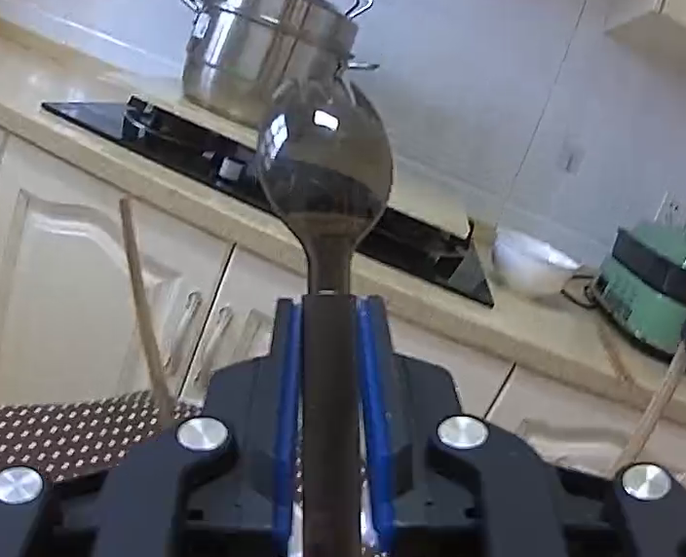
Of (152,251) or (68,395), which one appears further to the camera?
(68,395)

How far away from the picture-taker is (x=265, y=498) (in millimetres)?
70

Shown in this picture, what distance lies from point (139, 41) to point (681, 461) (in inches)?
54.34

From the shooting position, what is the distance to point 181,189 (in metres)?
0.764

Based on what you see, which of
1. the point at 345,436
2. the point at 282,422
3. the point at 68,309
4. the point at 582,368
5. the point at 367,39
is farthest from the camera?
the point at 367,39

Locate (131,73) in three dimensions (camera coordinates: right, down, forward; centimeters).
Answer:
(-49.7, -46.5, 127.4)

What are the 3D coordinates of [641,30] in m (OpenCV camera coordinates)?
(0.569, -0.440, 0.954)

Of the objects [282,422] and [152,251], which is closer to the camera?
[282,422]

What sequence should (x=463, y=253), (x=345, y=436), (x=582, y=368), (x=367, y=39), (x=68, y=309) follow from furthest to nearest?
(x=367, y=39) → (x=463, y=253) → (x=68, y=309) → (x=582, y=368) → (x=345, y=436)

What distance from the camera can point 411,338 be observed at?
2.492ft

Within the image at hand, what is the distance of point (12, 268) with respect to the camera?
2.727ft

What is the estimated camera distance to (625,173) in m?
1.181

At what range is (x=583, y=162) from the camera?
118.8 centimetres

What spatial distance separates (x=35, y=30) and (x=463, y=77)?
1071mm

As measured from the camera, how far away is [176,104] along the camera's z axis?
0.878m

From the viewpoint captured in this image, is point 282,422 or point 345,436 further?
point 345,436

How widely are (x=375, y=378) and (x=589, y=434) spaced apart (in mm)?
785

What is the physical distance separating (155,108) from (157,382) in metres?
0.819

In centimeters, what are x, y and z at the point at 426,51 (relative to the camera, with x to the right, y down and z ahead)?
(17.7, -46.9, 117.6)

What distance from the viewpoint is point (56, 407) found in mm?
403

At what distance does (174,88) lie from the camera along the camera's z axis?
101.3 centimetres

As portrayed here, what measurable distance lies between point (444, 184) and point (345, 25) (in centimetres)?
43.9

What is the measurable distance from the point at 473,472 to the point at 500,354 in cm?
70.5
